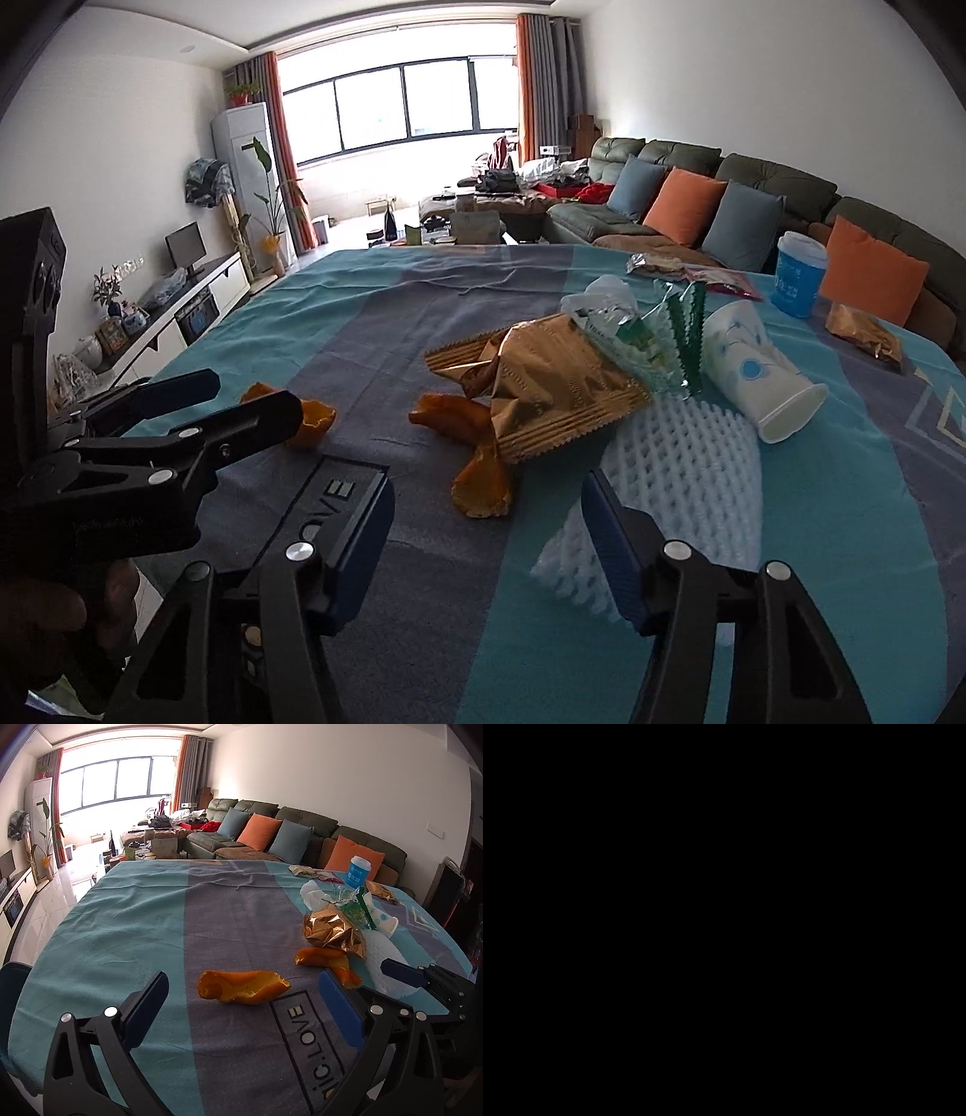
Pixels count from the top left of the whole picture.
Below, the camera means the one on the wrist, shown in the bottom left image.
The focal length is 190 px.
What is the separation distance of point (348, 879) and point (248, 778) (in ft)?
8.670

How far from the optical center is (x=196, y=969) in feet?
0.530

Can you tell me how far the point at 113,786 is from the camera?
9.052 feet

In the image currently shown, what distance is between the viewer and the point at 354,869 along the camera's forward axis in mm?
391

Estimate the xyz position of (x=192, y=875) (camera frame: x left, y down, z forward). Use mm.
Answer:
(90, -78, 315)

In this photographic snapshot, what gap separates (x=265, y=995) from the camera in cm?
12.8

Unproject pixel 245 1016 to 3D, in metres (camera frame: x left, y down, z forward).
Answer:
(-0.002, 0.076, 0.130)

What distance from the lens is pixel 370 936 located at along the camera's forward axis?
0.695 ft

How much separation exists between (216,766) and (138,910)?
3.791m

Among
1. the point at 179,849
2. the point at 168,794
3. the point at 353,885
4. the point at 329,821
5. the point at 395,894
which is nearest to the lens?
the point at 353,885

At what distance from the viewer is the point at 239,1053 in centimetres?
10.5

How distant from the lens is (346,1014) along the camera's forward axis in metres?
0.069

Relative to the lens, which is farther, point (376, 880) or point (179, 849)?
point (179, 849)

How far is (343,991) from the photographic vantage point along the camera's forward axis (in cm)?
8.0

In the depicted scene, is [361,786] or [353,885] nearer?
[353,885]

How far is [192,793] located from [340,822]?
9.391 feet

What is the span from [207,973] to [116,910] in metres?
0.172
